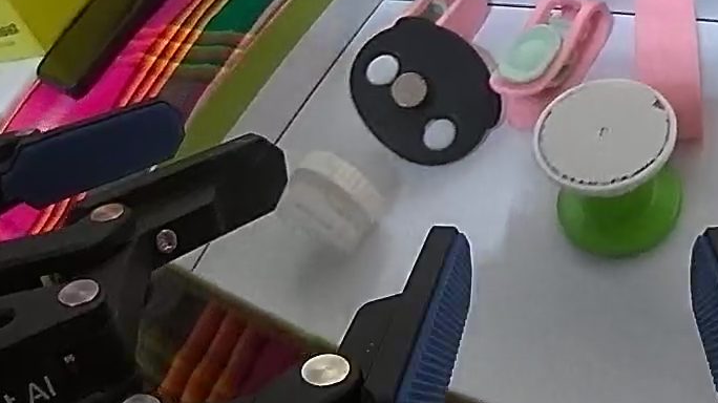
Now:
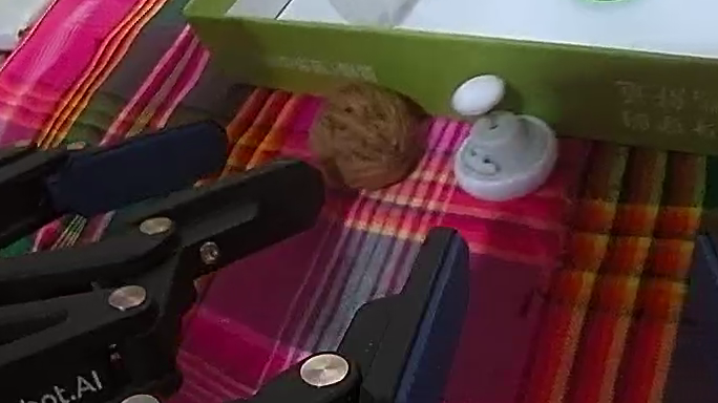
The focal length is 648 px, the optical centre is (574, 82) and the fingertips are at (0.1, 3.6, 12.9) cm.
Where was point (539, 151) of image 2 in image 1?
out of view
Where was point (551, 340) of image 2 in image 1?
out of view
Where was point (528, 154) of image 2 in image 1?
out of view
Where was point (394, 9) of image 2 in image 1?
[354, 239]
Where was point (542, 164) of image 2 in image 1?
out of view
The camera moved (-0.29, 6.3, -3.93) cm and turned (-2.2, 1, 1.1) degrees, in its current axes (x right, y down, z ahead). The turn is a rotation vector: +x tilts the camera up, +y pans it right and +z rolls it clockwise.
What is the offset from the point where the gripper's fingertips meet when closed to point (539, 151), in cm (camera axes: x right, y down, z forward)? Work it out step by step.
In image 1: out of view, so can't triangulate
Depth by eye: about 15.2 cm
Right of the camera = (x - centre x) * depth / focal length = (539 - 574) * 15.2 / 648 = -0.8 cm
Down from the camera = (y - centre y) * depth / focal length = (151 - 82) * 15.2 / 648 = 1.6 cm
From the fingertips = (right, down, depth) - fingertips = (-0.8, 1.6, 15.2) - (0.1, 3.6, 12.9) = (-0.9, -2.0, 2.3) cm
Between the fingers? no
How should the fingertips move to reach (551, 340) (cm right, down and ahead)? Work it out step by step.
In image 1: out of view, so can't triangulate
Depth by eye: about 13.3 cm
Right of the camera: about -0.5 cm
Down from the camera: about 5.6 cm
From the fingertips = (right, down, depth) - fingertips = (-0.5, 5.6, 13.3) - (0.1, 3.6, 12.9) = (-0.6, 2.0, 0.4) cm
Between the fingers? no
